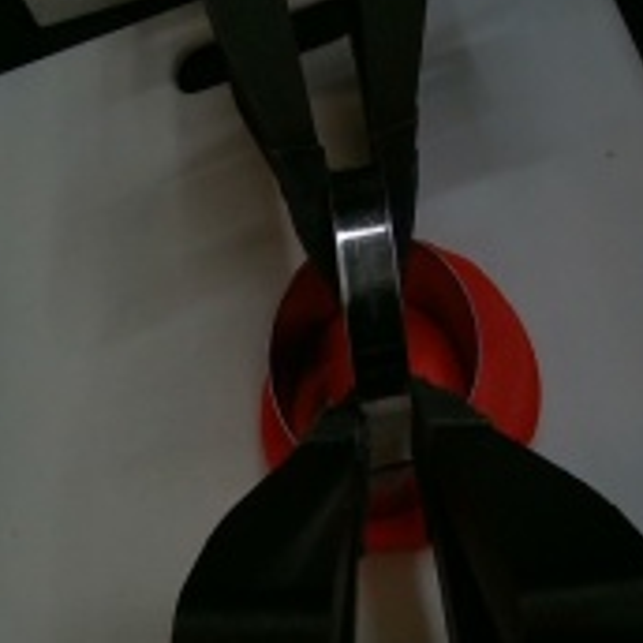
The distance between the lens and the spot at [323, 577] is 77 mm.
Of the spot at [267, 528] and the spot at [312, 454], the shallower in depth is the spot at [267, 528].
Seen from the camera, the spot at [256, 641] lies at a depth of 70 mm.
